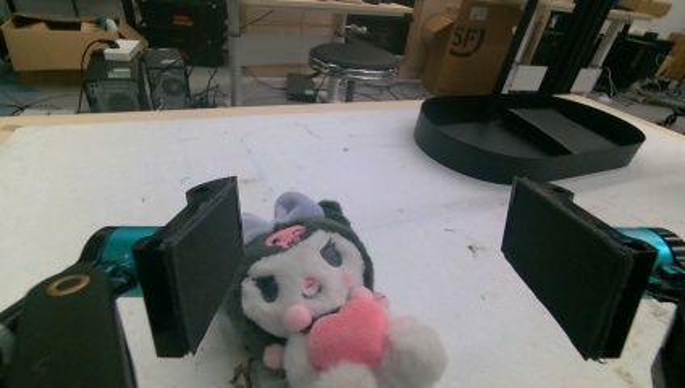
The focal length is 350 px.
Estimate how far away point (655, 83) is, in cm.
352.3
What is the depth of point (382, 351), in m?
0.113
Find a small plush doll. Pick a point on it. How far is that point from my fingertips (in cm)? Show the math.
Where the fingertips would meet: pixel (374, 213), depth: about 11.2 cm
Small plush doll: pixel (317, 327), depth: about 11.9 cm
Forward = object depth - fingertip depth = 11.9 - 11.2 = 0.7 cm
Right of the fingertips: about -1.9 cm
Down from the fingertips: about 3.9 cm
Distance = sqrt(forward^2 + right^2 + down^2) = sqrt(0.7^2 + (-1.9)^2 + 3.9^2) = 4.4 cm
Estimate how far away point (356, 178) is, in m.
0.301
